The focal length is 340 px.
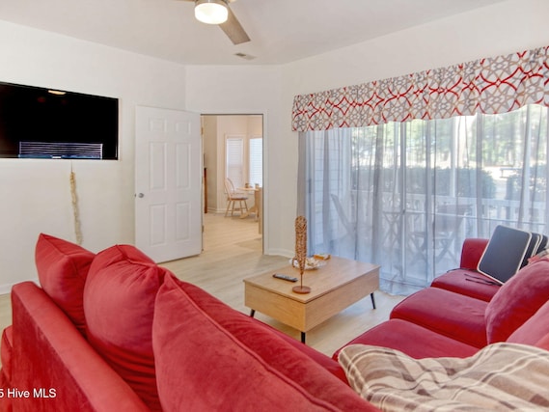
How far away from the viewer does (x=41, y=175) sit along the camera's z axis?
11.9ft

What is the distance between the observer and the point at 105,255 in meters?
1.10

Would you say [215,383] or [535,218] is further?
[535,218]

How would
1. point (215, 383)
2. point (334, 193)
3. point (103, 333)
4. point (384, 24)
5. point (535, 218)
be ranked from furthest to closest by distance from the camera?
point (334, 193)
point (384, 24)
point (535, 218)
point (103, 333)
point (215, 383)

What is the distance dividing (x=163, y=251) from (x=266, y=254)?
143 centimetres

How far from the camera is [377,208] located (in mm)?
3730

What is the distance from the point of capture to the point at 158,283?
0.85 m

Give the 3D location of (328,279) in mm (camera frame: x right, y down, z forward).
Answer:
(415, 562, 2632)

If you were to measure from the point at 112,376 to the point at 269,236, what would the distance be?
423 centimetres

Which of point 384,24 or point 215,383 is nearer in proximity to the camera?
point 215,383

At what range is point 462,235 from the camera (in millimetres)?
3177

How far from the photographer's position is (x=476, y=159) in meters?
3.05

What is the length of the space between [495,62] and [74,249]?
3385 mm

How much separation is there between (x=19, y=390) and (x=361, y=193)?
337 cm

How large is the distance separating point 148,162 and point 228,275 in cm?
174

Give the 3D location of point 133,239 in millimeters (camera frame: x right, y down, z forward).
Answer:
(-1781, 427, 4361)

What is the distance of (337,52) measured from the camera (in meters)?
4.12

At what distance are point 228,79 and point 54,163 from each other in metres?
2.41

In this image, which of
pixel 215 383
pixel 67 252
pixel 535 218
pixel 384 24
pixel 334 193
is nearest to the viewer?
pixel 215 383

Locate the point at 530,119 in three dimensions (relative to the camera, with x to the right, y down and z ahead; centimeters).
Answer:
(207, -70, 277)

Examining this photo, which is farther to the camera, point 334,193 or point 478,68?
point 334,193

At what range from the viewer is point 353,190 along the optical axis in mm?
3997

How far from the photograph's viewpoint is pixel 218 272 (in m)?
4.10
